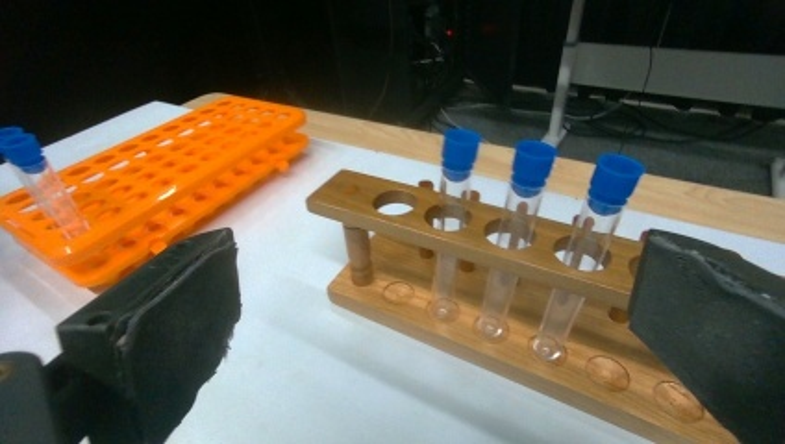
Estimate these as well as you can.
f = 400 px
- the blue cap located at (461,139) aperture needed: 0.014 m.
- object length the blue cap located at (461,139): 0.022 m.
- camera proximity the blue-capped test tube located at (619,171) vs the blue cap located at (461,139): The blue-capped test tube.
